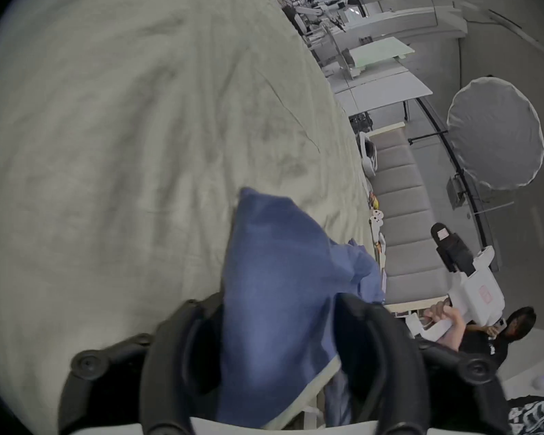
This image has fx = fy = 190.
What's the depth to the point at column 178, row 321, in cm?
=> 6.9 centimetres
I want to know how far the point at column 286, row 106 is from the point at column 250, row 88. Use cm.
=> 8.6 centimetres
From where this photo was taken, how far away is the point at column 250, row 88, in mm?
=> 168 millimetres
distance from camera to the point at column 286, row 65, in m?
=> 0.287 metres
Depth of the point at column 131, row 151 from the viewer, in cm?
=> 7.3 centimetres
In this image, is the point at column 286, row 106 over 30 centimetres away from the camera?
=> nope
